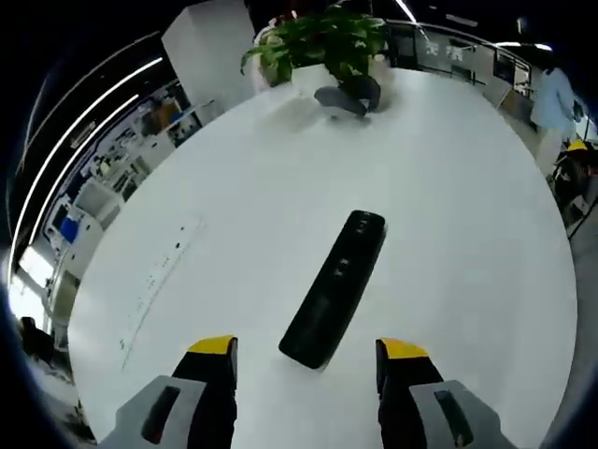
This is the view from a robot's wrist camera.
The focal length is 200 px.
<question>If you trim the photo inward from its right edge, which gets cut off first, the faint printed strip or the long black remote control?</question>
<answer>The long black remote control</answer>
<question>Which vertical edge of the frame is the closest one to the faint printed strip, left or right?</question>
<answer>Left</answer>
